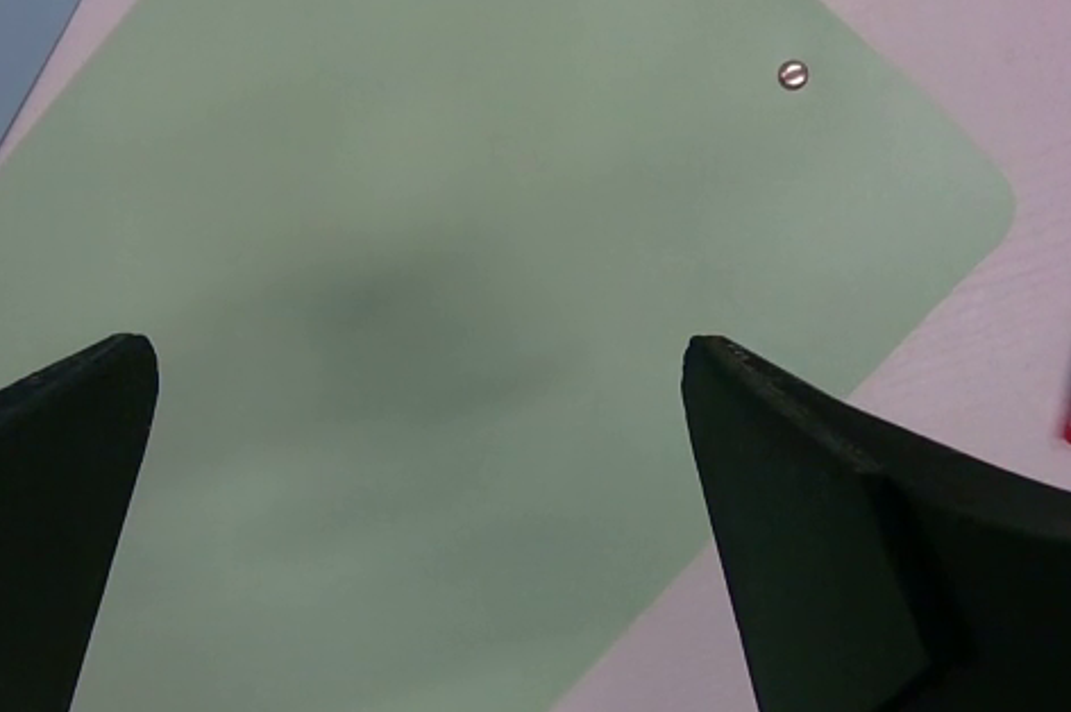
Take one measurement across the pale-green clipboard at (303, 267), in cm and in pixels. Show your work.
True size ≈ 21.9 cm
Edges: (86, 68), (658, 593)
Size in pixels = √((658 − 86)² + (593 − 68)²) = 776 px
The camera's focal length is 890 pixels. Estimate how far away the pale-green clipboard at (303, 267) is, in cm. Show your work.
Distance = focal length × true size / size in pixels = 890 × 21.9 / 776 = 25.1 cm
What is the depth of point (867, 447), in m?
0.093
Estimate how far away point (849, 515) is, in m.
0.089
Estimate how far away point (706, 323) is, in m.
0.251
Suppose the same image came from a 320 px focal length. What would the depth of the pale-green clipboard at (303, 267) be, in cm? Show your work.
Distance = focal length × true size / size in pixels = 320 × 21.9 / 776 = 9.0 cm
